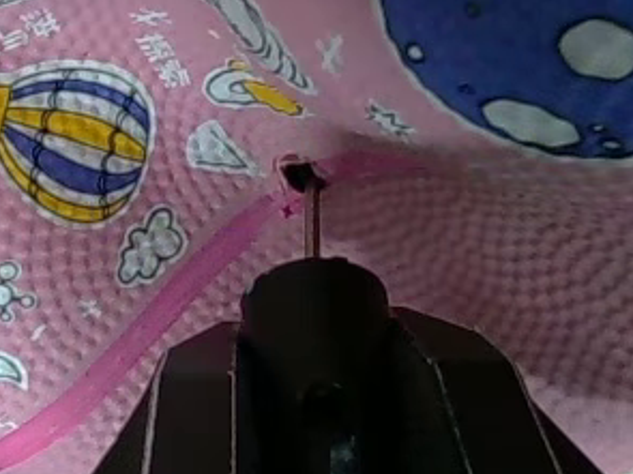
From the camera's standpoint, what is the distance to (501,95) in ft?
0.224

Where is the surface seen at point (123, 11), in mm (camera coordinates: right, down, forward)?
(-24, -27, 102)

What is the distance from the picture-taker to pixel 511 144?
0.239 feet

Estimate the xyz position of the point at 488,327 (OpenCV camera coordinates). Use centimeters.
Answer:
(2.2, 1.2, 10.9)

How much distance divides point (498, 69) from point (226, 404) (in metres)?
0.037

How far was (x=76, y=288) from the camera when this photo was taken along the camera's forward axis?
11.4 centimetres

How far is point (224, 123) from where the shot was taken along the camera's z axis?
0.110 meters

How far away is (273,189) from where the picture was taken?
0.115m

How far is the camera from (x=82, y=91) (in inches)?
4.27

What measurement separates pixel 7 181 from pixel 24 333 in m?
0.021

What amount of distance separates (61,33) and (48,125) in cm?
1.2

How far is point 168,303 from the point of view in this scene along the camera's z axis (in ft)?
0.381

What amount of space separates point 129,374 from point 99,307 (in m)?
0.010

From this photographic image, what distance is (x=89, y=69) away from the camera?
0.352 feet

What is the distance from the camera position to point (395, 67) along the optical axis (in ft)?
0.241

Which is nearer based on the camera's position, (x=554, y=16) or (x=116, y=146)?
(x=554, y=16)

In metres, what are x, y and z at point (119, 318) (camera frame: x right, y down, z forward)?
(-0.028, 0.011, 0.115)

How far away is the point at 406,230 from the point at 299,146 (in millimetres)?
18

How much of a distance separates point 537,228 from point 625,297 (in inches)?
0.50

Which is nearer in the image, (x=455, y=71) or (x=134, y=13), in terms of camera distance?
(x=455, y=71)

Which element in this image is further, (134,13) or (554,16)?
(134,13)
